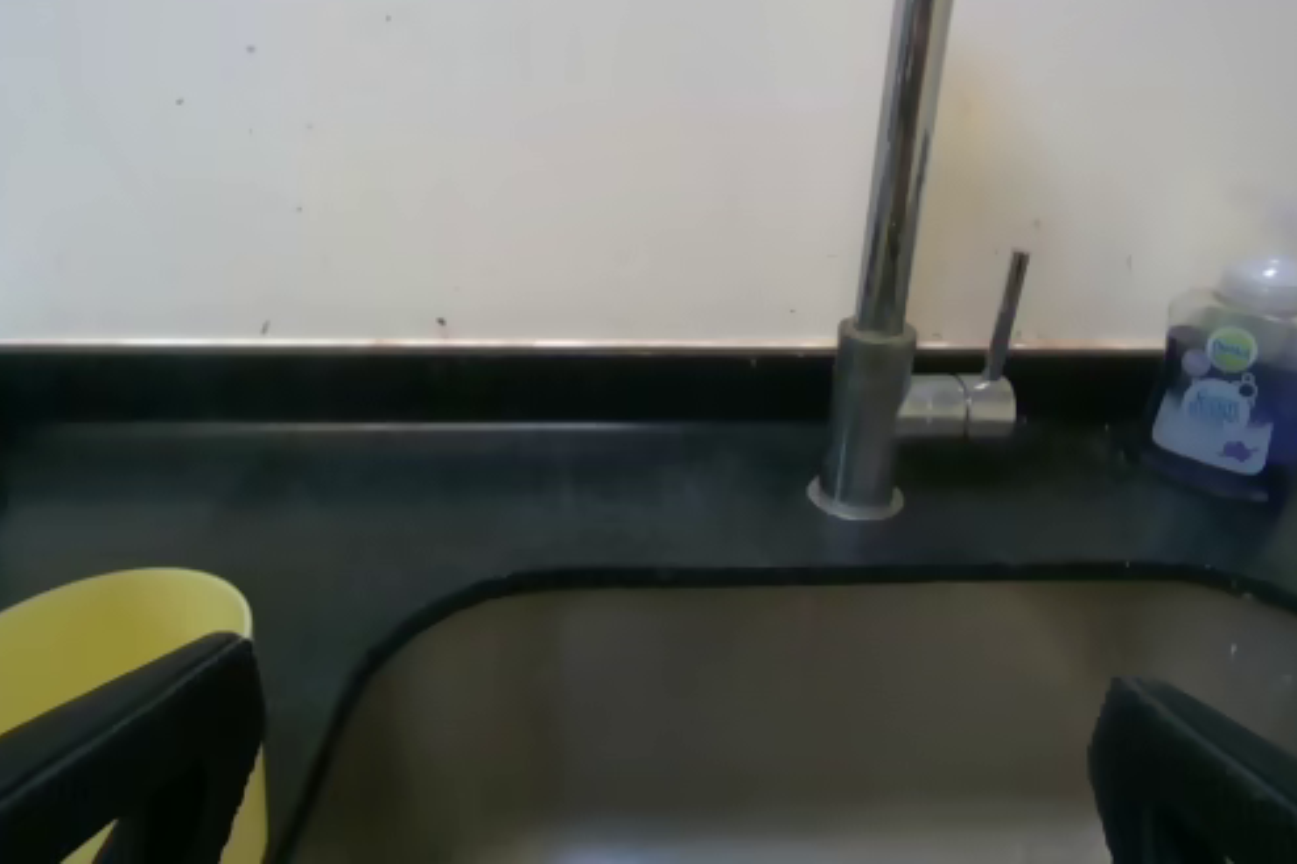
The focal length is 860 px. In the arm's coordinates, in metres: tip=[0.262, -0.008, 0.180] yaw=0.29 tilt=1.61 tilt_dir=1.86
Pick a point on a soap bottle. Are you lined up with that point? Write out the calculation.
Soap bottle: at (1243, 405)
Spot straight below the gripper: below the image
Offset right in the image ≈ 0.283 m
Offset up in the image ≈ 0.322 m
Image right, in the arm's axes = (cos(yaw), sin(yaw)) = (cos(0.29), sin(0.29)) = (0.958, 0.286)
Image up, in the arm's axes = (-sin(yaw), cos(yaw)) = (-0.286, 0.958)
Move = offset right * image right + offset up * image up = 0.283 * (0.958, 0.286) + 0.322 * (-0.286, 0.958) = (0.179, 0.389) m
Goal = tip + move = (0.262, -0.008) + (0.179, 0.389) = (0.441, 0.381) m
Length of the move = sqrt(0.179^2 + 0.389^2) = 0.428 m
Lined up (within 0.02 m)? 0.428 >= 0.02, so no
